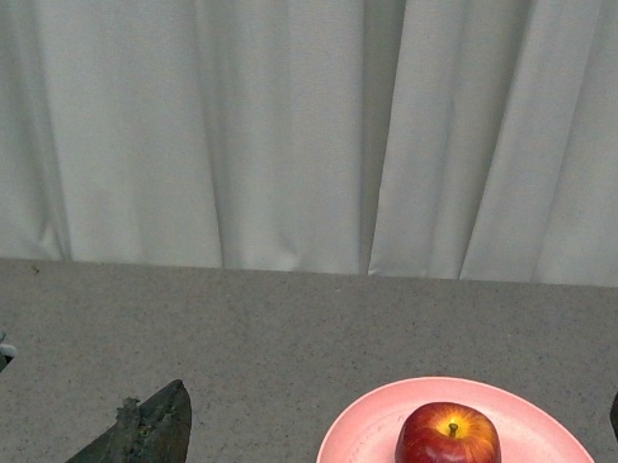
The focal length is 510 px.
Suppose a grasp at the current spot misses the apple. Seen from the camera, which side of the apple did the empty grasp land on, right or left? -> left
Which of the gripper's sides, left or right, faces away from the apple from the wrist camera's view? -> left
